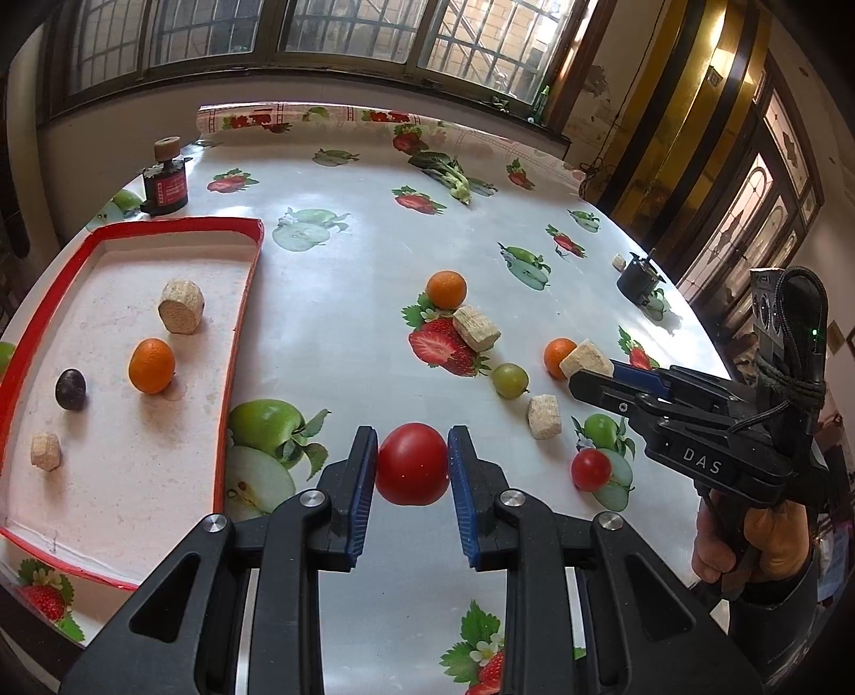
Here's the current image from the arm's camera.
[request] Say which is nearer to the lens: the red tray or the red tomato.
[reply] The red tomato
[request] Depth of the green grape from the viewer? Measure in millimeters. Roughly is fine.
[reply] 232 mm
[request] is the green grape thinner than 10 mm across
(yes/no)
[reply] No
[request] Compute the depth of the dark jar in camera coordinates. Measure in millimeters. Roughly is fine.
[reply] 267 mm
